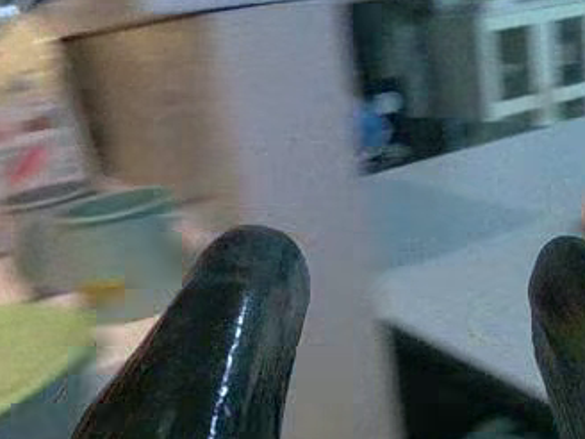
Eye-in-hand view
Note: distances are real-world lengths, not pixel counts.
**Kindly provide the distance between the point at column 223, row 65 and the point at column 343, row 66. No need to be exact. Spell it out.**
Nine centimetres

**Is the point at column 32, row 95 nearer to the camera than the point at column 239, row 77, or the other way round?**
The point at column 239, row 77

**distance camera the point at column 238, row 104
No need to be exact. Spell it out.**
Forty-four centimetres

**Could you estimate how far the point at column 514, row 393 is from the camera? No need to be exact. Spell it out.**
Fifty centimetres

